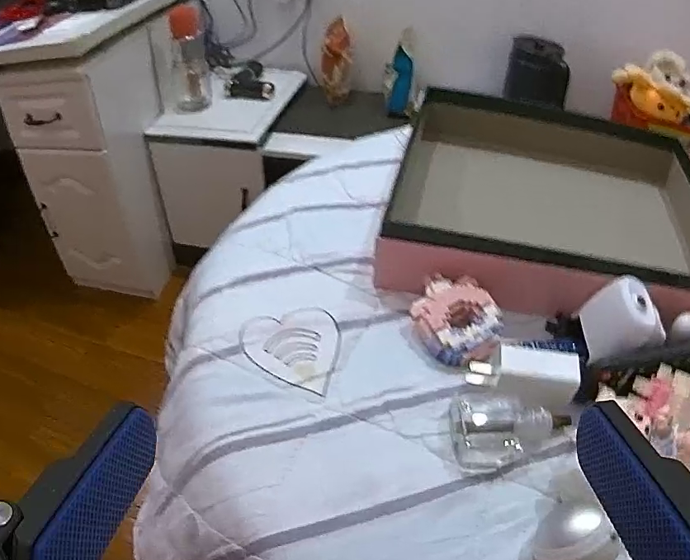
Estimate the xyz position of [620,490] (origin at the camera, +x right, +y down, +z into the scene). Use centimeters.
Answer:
(5.4, 4.2, 8.4)

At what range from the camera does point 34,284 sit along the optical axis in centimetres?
137.0

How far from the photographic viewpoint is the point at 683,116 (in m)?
0.926

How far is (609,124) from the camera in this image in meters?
0.460

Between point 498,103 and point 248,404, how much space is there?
0.383 m

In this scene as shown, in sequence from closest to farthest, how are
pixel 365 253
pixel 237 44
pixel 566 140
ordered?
pixel 365 253 → pixel 566 140 → pixel 237 44

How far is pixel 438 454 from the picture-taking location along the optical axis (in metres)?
0.273

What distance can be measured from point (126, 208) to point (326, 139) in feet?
1.645

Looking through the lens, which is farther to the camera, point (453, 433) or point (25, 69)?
point (25, 69)

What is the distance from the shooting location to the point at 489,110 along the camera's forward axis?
0.488 m

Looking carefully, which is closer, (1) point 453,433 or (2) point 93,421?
(1) point 453,433

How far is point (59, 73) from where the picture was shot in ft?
2.827

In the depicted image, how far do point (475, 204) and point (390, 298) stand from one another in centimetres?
13.9

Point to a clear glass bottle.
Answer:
[490, 430]

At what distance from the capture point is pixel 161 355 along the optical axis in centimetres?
120.6

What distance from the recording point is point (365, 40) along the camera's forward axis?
1.241 meters

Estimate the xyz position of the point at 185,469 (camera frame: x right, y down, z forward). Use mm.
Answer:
(-99, 117, 288)

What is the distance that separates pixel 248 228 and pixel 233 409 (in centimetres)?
17.3
